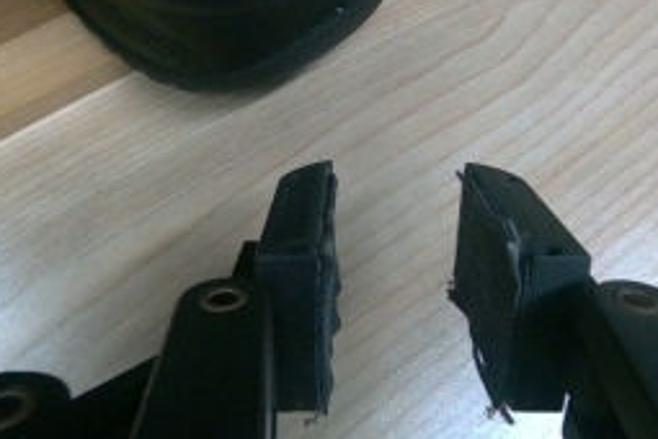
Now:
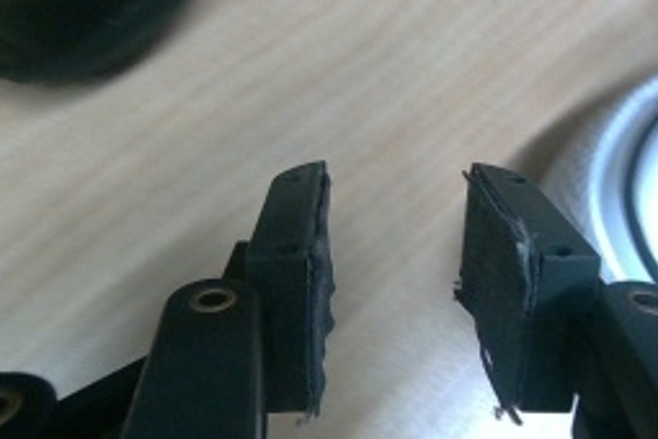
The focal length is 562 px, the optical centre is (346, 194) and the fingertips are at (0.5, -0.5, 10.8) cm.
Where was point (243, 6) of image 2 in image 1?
[398, 28]
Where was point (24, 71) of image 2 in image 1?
[195, 80]
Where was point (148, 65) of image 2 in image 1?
[301, 81]
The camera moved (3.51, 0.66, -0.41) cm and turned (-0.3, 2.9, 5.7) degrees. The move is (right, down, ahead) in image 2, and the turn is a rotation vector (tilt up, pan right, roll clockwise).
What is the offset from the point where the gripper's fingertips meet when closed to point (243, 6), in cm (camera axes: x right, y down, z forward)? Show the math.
Same point in image 1: (398, 28)
Lens distortion: small
Corrected for the turn = (398, 28) rotated by (0.3, -2.9, -5.7) degrees = (353, 22)
Disparity in x = 353 − 243 = 110 px
Pixels from centre = 353 − 346 = 7 px
Depth = (focal length × move right − pixels from centre × move ahead) / disparity = (562 × 3.51 − 7 × (-0.41)) / 110 = (1972.62 − (-2.87)) / 110 = 1975.49 / 110 = 18.0 cm
Right of the camera = (x − centre x) × depth / focal length = (243 − 346) × 18.0 / 562 = -3.3 cm
Down from the camera = (y − centre y) × depth / focal length = (6 − 194) × 18.0 / 562 = -6.0 cm
Offset = (right, down, depth) − fingertips = (-3.3, -6.0, 18.0) − (0.5, -0.5, 10.8) = (-3.8, -5.5, 7.2) cm
Is that point where the fingertips would close? no
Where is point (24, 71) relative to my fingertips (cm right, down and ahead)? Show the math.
Same point in image 1: (195, 80)
Lens distortion: small
Corrected for the turn = (195, 80) rotated by (0.3, -2.9, -5.7) degrees = (153, 92)
Disparity in x = 153 − 24 = 129 px
Pixels from centre = 153 − 346 = -193 px
Depth = (focal length × move right − pixels from centre × move ahead) / disparity = (562 × 3.51 − (-193) × (-0.41)) / 129 = (1972.62 − 79.13) / 129 = 1893.49 / 129 = 14.7 cm
Right of the camera = (x − centre x) × depth / focal length = (24 − 346) × 14.7 / 562 = -8.4 cm
Down from the camera = (y − centre y) × depth / focal length = (71 − 194) × 14.7 / 562 = -3.2 cm
Offset = (right, down, depth) − fingertips = (-8.4, -3.2, 14.7) − (0.5, -0.5, 10.8) = (-8.9, -2.7, 3.9) cm
Is that point where the fingertips would close? no
